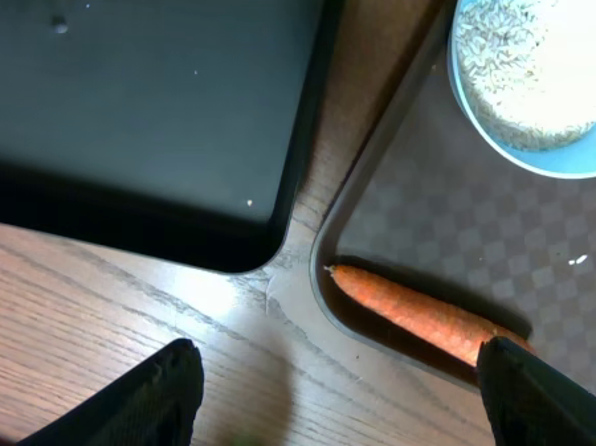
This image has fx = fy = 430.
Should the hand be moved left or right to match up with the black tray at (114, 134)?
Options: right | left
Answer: left
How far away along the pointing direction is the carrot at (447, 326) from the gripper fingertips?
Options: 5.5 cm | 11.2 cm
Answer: 11.2 cm
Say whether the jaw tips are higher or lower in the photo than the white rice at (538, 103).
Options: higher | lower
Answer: lower
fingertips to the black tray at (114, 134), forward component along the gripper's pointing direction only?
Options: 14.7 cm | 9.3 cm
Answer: 14.7 cm
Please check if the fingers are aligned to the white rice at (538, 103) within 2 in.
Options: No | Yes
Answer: No
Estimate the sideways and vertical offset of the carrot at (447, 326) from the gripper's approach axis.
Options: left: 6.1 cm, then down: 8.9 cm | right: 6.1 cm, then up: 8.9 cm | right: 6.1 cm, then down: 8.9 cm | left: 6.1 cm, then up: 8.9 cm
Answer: right: 6.1 cm, then down: 8.9 cm
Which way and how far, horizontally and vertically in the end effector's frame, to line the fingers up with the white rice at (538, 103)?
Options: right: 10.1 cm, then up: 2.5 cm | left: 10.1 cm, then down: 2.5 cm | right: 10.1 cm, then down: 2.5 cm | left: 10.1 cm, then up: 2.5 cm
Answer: right: 10.1 cm, then up: 2.5 cm
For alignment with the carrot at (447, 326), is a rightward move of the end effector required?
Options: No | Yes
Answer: Yes
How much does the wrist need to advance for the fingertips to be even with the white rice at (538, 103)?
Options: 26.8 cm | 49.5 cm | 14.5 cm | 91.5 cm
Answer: 14.5 cm
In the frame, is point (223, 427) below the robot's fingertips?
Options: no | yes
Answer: yes
